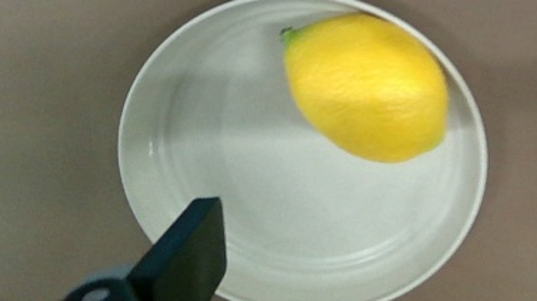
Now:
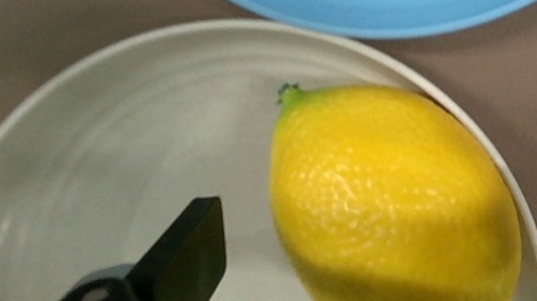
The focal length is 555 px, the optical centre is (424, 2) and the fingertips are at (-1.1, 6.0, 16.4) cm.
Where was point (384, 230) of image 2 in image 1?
[356, 98]
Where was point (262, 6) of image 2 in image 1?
out of view
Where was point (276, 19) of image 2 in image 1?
out of view
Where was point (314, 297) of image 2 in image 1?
[332, 140]
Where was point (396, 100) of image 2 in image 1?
[348, 24]
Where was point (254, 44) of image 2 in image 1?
[257, 8]
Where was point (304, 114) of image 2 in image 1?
[297, 46]
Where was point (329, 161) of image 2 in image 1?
[316, 69]
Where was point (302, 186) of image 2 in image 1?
[305, 85]
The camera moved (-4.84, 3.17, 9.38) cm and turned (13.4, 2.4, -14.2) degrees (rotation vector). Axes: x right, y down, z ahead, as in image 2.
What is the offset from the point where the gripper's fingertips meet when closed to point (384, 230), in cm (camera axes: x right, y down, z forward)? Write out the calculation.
Same point in image 1: (356, 98)
Lens distortion: small
Corrected for the turn = (356, 98) rotated by (-13.4, -2.4, 14.2) degrees = (287, 215)
Parallax in x = 287 − 384 = -97 px
Pixels from centre = 287 − 424 = -137 px
Depth = (focal length × move right − pixels from centre × move ahead) / parallax = (555 × (-4.84) − (-137) × 9.38) / (-97) = (-2686.2 − (-1285.06)) / (-97) = -1401.14 / (-97) = 14.4 cm
Right of the camera = (x − centre x) × depth / focal length = (384 − 424) × 14.4 / 555 = -1.0 cm
Down from the camera = (y − centre y) × depth / focal length = (230 − 2) × 14.4 / 555 = 5.9 cm
From the fingertips = (right, down, depth) − fingertips = (-1.0, 5.9, 14.4) − (-1.1, 6.0, 16.4) = (0.1, -0.1, -2.0) cm
Would closing now pinch that exact spot? yes
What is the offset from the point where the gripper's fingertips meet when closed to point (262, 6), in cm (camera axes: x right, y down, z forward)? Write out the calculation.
Same point in image 1: out of view, so can't triangulate
Depth by eye ≈ 17.1 cm
Right of the camera = (x − centre x) × depth / focal length = (262 − 424) × 17.1 / 555 = -5.0 cm
Down from the camera = (y − centre y) × depth / focal length = (6 − 2) × 17.1 / 555 = 0.1 cm
From the fingertips = (right, down, depth) − fingertips = (-5.0, 0.1, 17.1) − (-1.1, 6.0, 16.4) = (-3.9, -5.9, 0.7) cm
Would closing now pinch that exact spot? no
